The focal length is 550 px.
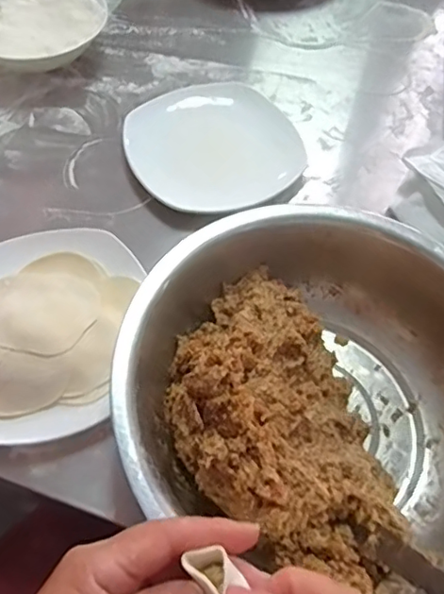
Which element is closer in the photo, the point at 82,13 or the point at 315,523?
the point at 315,523

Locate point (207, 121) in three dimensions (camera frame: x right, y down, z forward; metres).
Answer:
(-0.015, -0.193, 0.589)

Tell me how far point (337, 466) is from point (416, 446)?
8.2 cm

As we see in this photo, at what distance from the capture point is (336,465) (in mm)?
395

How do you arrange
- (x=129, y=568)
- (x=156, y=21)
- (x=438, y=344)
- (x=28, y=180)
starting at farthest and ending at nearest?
(x=156, y=21) → (x=28, y=180) → (x=438, y=344) → (x=129, y=568)

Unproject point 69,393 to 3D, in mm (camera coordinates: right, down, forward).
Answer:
(-115, 71, 422)

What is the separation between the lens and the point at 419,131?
61.3 cm

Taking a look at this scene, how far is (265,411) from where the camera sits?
38.6cm

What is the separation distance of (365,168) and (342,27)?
25.2 centimetres

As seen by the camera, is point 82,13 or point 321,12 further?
point 321,12

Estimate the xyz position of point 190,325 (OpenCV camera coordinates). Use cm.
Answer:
(-2.5, 2.1, 44.3)

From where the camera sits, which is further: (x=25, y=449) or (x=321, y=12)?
(x=321, y=12)

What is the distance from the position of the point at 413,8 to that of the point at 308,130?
0.996 feet

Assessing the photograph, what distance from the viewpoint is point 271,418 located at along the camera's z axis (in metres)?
0.384

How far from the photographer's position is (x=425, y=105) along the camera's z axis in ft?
2.095

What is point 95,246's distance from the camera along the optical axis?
49.0 cm

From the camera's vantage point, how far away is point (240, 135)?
597mm

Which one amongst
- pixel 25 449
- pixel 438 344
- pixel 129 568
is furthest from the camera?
pixel 438 344

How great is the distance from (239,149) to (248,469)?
360 millimetres

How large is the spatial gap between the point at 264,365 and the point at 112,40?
48.4cm

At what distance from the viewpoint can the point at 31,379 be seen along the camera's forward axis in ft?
1.353

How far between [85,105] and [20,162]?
10.7 cm

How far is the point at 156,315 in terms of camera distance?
1.325ft
